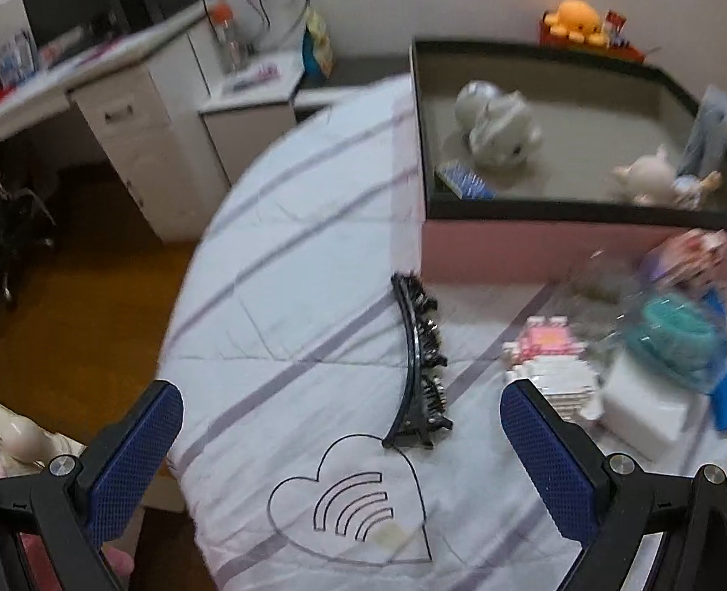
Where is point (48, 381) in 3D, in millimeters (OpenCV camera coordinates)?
(-1064, 317, 965)

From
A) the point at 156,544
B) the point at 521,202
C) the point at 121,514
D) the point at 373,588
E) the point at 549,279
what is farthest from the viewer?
the point at 156,544

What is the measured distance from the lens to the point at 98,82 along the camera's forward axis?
723 millimetres

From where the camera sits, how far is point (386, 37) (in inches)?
42.59

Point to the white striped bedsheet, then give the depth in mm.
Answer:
[297,262], 220 mm

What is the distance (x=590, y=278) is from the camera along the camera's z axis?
0.550 feet

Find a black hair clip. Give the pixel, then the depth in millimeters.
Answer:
[419,359], 172 millimeters

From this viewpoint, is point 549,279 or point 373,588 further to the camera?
point 549,279

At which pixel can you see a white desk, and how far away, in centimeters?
(99, 96), 76.0 centimeters

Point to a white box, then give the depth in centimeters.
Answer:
(643, 411), 13.1 centimeters

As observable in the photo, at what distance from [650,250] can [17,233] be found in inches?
76.63

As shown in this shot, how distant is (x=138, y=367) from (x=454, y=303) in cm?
108.1

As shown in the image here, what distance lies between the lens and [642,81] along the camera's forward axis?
0.893 feet

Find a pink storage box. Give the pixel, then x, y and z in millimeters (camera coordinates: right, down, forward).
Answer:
[585,245], at (112, -23, 170)

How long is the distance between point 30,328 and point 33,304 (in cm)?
13.1

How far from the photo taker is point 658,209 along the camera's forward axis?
148 mm

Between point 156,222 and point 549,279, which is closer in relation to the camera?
point 549,279

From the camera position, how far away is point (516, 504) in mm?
135

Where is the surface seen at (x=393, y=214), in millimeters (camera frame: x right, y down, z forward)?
(19, -50, 236)

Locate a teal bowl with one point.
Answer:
(673, 340)

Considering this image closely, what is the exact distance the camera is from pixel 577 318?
0.174m

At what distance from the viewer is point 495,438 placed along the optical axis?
0.501ft

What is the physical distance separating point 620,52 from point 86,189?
2426 millimetres
